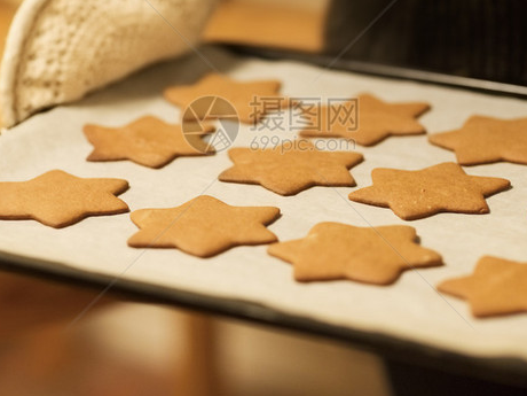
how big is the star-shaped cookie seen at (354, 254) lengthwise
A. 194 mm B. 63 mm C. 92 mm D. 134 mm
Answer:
C
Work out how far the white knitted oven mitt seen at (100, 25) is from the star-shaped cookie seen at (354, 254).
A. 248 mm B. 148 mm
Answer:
A
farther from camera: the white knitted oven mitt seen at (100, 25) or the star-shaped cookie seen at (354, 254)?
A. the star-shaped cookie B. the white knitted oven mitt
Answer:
B
